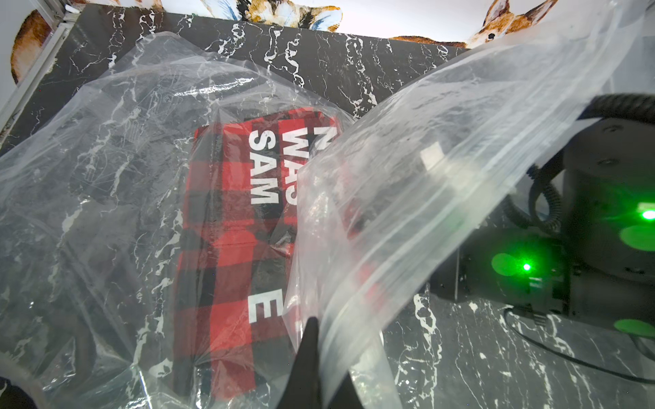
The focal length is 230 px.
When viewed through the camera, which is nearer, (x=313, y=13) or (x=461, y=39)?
(x=313, y=13)

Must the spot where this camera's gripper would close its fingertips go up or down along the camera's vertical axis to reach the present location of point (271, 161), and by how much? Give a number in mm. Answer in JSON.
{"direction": "up", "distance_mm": 98}

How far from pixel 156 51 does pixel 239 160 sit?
0.884 feet

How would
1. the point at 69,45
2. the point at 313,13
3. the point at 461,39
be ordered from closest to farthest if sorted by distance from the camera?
the point at 69,45 → the point at 313,13 → the point at 461,39

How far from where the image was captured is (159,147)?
1.053 ft

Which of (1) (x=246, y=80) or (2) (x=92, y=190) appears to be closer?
(2) (x=92, y=190)

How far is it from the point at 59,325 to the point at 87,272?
0.158 feet

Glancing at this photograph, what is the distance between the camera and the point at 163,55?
1.284 feet

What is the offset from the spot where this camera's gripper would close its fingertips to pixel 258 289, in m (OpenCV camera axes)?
(-0.069, 0.044, 0.161)

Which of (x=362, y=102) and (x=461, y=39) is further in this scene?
(x=461, y=39)

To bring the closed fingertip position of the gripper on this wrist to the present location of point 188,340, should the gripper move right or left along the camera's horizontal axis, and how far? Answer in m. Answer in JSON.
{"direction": "left", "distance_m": 0.136}

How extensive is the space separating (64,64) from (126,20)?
0.131m

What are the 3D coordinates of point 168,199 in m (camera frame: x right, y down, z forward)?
(-0.194, 0.000, 0.293)

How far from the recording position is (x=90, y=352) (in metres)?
0.223

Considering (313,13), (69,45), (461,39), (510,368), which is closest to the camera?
(510,368)

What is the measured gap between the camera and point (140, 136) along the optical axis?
0.325 meters

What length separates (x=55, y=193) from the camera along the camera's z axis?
0.915 feet

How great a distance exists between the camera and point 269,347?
240mm

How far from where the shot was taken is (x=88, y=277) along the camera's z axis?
9.75 inches

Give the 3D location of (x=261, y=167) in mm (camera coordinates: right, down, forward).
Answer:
(-78, -39, 304)

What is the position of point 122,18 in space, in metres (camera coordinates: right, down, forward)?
(-0.362, -0.310, 0.418)

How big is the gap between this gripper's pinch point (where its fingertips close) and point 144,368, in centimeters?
23.9

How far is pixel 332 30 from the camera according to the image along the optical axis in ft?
1.691

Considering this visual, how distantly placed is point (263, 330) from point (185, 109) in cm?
31.8

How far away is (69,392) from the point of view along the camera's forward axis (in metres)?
0.210

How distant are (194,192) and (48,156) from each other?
7.67 inches

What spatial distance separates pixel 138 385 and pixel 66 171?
260 millimetres
